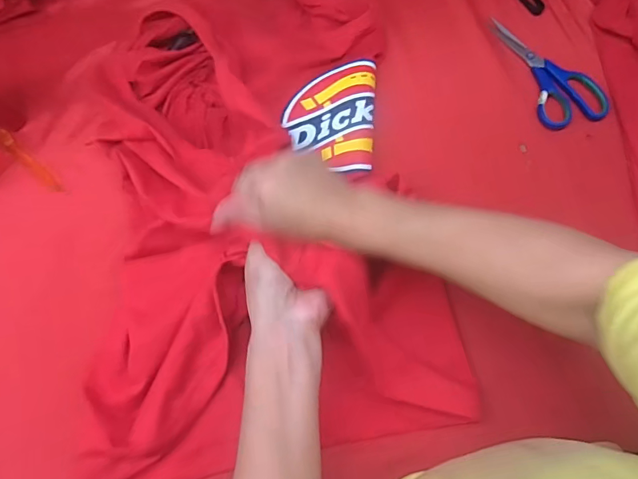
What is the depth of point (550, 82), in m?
0.498
